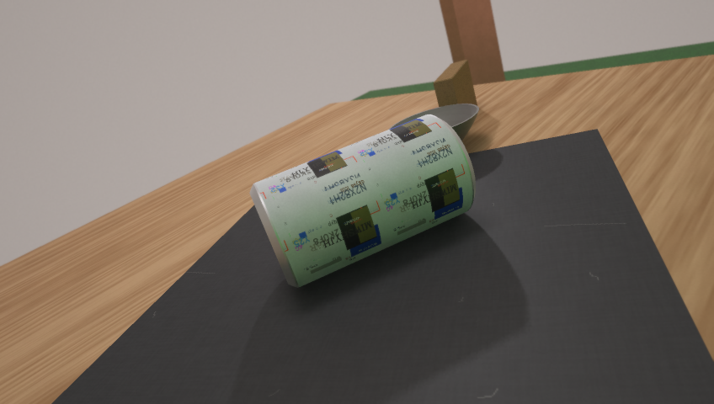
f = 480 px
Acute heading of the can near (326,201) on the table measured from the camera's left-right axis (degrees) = 19°
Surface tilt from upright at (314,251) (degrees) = 7°
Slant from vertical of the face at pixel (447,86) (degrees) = 0°
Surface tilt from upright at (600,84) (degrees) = 90°
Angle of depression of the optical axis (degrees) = 21°
